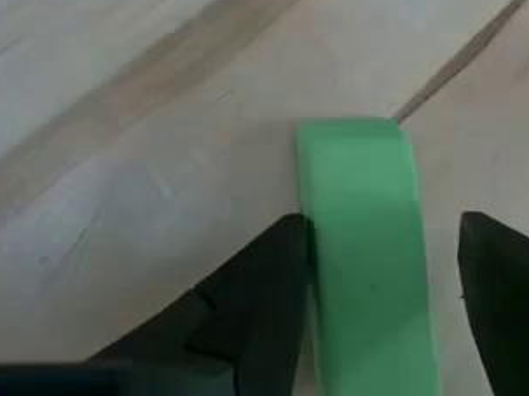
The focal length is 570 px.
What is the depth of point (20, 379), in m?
0.03
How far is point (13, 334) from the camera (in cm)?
8.9
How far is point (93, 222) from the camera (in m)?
0.10
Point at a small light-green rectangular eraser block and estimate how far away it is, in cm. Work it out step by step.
Position in the image: (360, 185)
Edges: (313, 281), (424, 269)
Span in pixels = sqrt((424 - 313)^2 + (281 - 269)^2) = 112 px
Physical span: about 1.9 cm
Depth = focal length * physical span / span in pixels = 570 * 1.9 / 112 = 9.7 cm
